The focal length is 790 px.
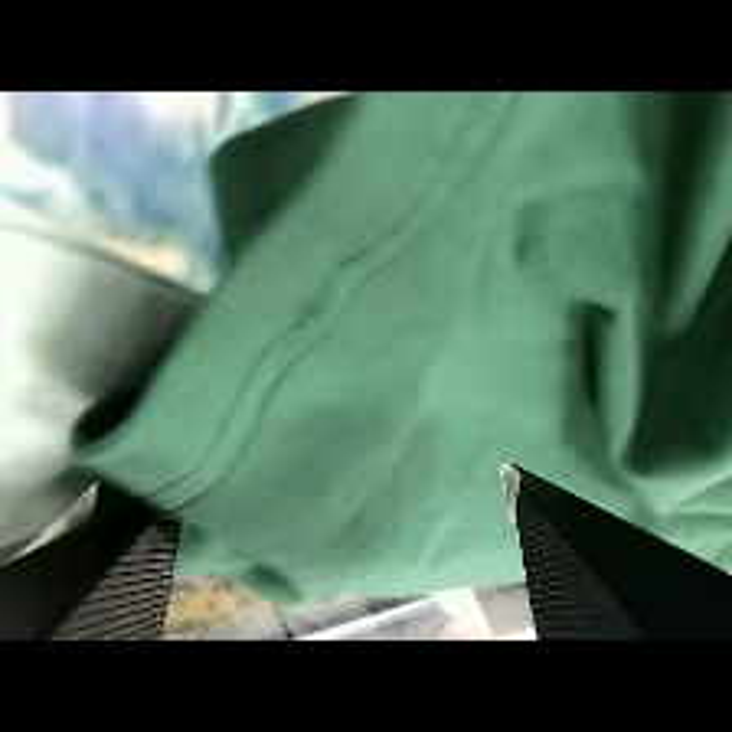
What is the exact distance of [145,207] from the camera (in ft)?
0.375

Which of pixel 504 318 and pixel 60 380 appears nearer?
pixel 60 380

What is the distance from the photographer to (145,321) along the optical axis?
4.75 inches

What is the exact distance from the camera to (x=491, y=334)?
6.78 inches

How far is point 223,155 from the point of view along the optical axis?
11.3cm

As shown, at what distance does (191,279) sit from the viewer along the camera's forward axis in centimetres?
12.6

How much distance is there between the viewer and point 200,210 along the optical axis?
0.118m

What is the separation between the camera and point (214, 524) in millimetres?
138

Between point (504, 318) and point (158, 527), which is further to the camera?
point (504, 318)

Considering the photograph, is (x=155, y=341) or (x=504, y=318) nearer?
(x=155, y=341)

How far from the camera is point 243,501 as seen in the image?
0.464ft

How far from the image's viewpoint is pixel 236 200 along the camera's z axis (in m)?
0.116

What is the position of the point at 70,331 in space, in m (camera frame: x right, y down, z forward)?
(-0.040, -0.007, 0.116)

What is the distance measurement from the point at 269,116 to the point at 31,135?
0.032 metres

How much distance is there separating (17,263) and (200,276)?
28 mm

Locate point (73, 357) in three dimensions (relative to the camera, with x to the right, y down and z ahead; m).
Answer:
(-0.040, -0.003, 0.118)

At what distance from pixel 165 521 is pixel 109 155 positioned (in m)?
0.056

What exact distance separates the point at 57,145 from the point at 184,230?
0.076 feet

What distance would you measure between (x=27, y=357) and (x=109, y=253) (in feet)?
0.064

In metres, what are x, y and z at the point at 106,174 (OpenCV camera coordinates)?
(-0.033, -0.028, 0.108)
